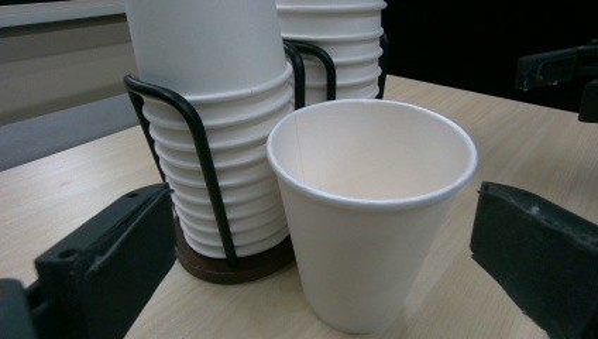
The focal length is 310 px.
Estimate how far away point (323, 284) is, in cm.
14.8
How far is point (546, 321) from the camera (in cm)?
6.7
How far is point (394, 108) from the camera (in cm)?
16.3
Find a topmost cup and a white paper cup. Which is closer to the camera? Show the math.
Topmost cup: pixel (208, 47), depth ≈ 13.5 cm
White paper cup: pixel (373, 158), depth ≈ 17.7 cm
Depths: 13.5 < 17.7
Answer: topmost cup
